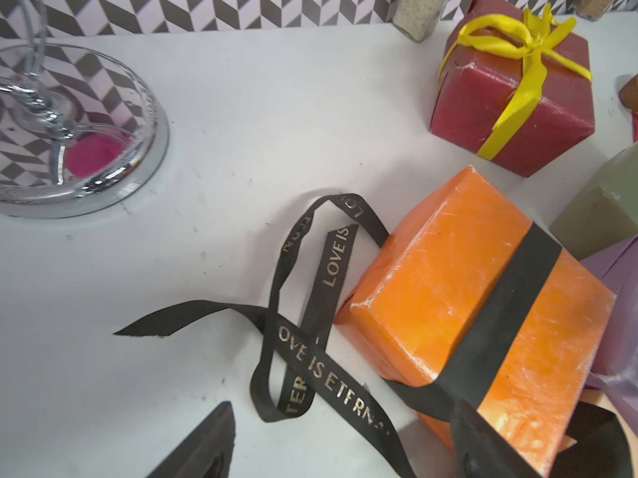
Input: Which of these is closer to the viewer: the surface at (235,171) or the surface at (154,396)?
Output: The nearer one is the surface at (154,396).
Input: Estimate how far from the lens the surface at (624,310) is. Give it in mm.
Output: Depth: 182 mm.
Input: What's the 3D distance the surface at (565,275) to the surface at (235,171), in mm?
Output: roughly 270 mm
Input: What's the depth to the surface at (391,251), in mm?
Output: About 192 mm from the camera.
Input: Estimate how far from the lens the surface at (63,117) is. Give it in mm.
Output: I'd say 220 mm.
Input: What's the camera's distance to the surface at (565,275), in mm?
Output: I'd estimate 178 mm.
Input: what is distance of the surface at (530,61) to the camera
Give it in mm.
Output: 254 mm.
